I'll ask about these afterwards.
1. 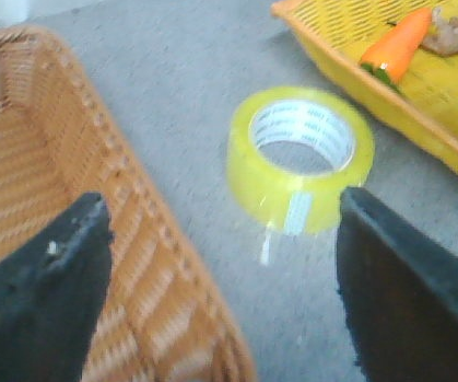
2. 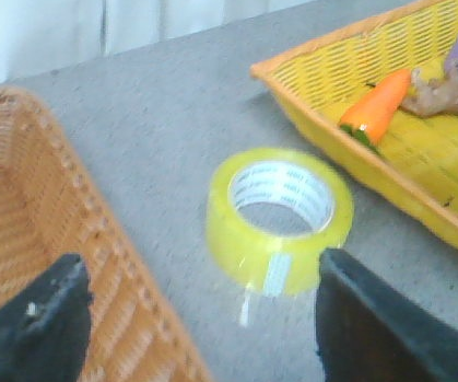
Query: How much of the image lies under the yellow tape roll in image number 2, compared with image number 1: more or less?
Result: less
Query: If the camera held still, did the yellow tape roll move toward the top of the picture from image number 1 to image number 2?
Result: no
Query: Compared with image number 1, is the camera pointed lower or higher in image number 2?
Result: higher
